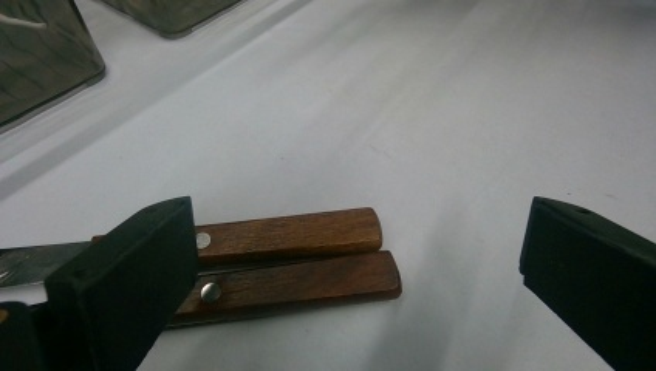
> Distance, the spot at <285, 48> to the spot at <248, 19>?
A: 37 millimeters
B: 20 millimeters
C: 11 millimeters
A
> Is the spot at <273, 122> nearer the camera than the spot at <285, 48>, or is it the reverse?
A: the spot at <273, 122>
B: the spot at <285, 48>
A
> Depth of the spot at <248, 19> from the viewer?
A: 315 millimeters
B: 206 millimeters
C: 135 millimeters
B
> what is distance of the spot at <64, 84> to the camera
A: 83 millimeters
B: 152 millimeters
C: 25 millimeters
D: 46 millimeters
B
